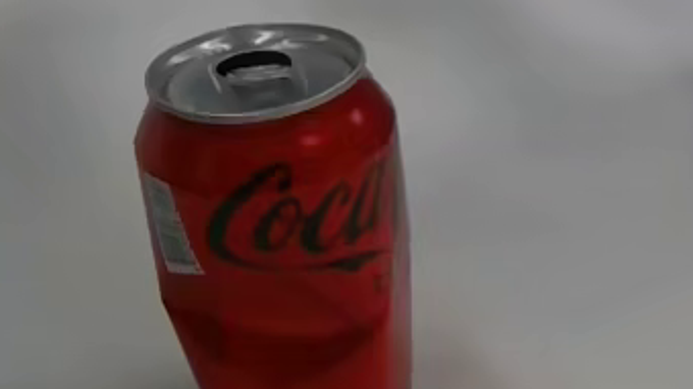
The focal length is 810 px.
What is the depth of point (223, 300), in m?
0.203
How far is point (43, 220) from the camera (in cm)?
36.4
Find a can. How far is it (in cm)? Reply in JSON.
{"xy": [274, 198], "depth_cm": 18.3}
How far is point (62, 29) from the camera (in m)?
0.582
